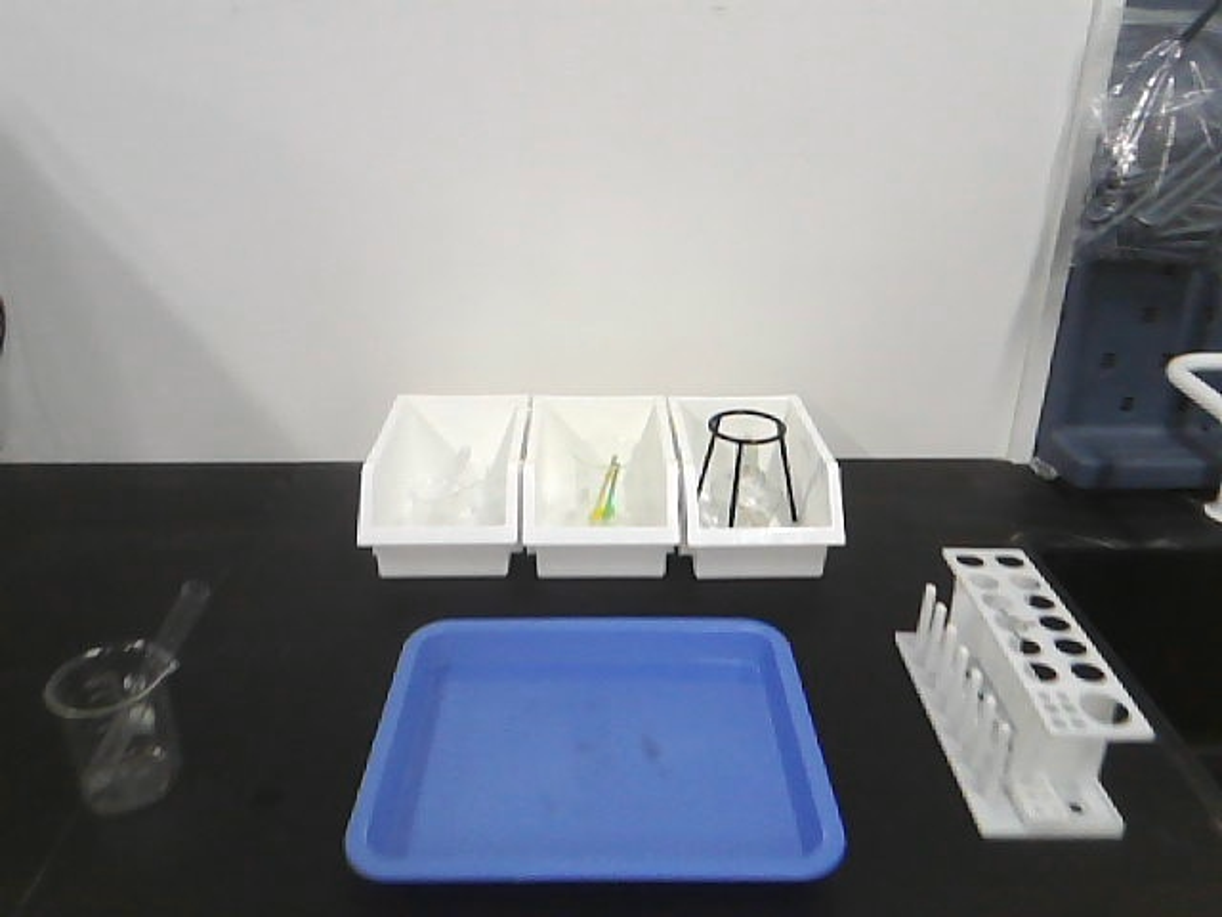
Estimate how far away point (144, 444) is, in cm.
121.6
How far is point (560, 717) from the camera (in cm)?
78.5
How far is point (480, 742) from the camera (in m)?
0.754
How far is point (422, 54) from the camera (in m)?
1.030
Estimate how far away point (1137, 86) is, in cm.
100.6
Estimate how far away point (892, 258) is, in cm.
112.2
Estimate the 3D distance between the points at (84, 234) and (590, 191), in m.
0.584
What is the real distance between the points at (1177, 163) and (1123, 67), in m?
0.116
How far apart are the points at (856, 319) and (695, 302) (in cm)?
19.5
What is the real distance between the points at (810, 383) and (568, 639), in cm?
50.0
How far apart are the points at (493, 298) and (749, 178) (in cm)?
32.5
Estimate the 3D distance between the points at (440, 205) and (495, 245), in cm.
7.6
